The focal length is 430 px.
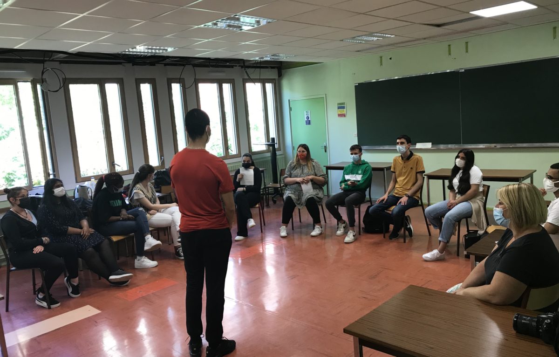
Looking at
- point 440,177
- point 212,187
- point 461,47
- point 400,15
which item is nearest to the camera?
point 212,187

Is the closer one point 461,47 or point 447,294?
point 447,294

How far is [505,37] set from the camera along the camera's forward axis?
616cm

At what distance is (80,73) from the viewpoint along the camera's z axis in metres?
6.64

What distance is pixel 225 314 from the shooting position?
363 centimetres

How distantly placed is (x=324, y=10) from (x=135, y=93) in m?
4.21

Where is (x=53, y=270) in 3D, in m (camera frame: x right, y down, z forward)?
(-2.19, 0.89, 4.13)

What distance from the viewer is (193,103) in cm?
810

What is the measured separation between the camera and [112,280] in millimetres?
4480

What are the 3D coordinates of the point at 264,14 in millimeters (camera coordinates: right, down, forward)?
(-150, -1628, 4238)

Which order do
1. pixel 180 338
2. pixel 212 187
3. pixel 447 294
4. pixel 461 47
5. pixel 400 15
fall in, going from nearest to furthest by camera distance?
pixel 447 294, pixel 212 187, pixel 180 338, pixel 400 15, pixel 461 47

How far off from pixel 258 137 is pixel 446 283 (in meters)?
5.98

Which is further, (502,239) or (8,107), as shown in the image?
(8,107)

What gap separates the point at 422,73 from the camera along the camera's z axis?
7.08 metres

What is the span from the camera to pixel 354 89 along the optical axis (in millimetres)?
8062

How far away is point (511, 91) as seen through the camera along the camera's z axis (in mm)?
6191

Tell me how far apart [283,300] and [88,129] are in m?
4.70

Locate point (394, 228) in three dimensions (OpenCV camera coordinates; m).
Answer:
(1.47, 0.63, 5.45)

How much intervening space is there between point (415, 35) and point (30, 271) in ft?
19.8

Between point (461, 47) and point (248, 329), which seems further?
point (461, 47)

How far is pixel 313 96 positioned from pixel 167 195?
12.2ft

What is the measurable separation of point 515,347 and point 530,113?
18.0ft

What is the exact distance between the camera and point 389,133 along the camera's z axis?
7652mm
